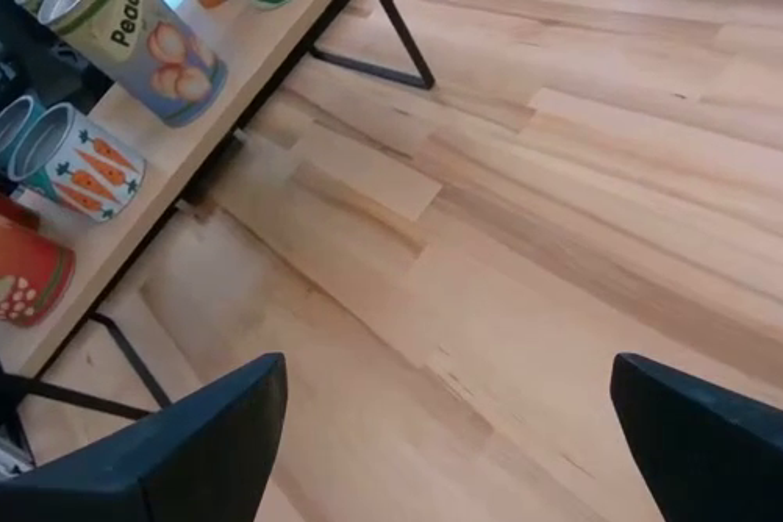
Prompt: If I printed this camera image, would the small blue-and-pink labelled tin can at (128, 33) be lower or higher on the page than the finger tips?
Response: higher

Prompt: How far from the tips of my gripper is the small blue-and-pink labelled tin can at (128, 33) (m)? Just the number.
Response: 0.342

